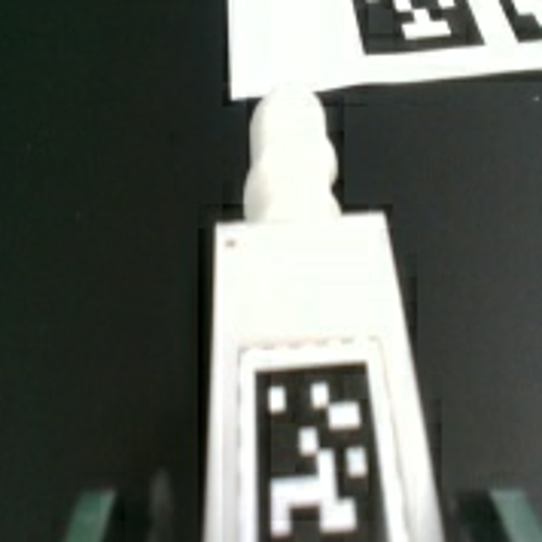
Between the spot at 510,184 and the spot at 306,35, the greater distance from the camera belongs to the spot at 306,35.
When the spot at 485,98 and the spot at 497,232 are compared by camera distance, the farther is the spot at 485,98.
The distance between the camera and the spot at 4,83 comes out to 0.184 m.
